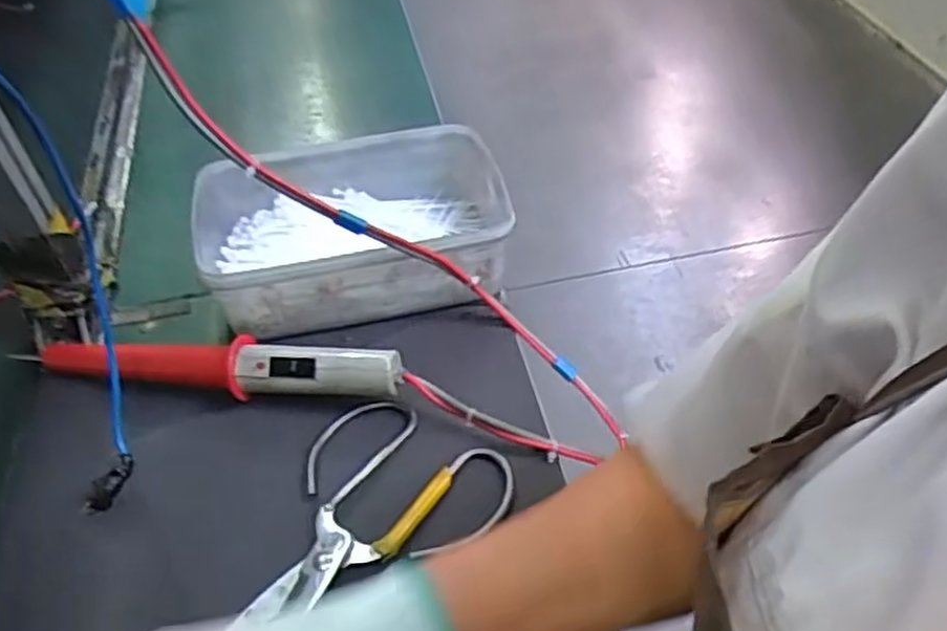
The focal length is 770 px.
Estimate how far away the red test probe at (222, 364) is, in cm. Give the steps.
Edge pixels: (43, 367), (402, 367)
Real span ≈ 24.5 cm
Span in pixels = 402 - 43 = 359 px
Distance = focal length * real span / span in pixels = 770 * 24.5 / 359 = 52.5 cm
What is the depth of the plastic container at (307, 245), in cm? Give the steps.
Edge pixels: (193, 257), (511, 203)
Real span ≈ 24.7 cm
Span in pixels = sqrt((511 - 193)^2 + (257 - 203)^2) = 323 px
Distance = focal length * real span / span in pixels = 770 * 24.7 / 323 = 58.9 cm
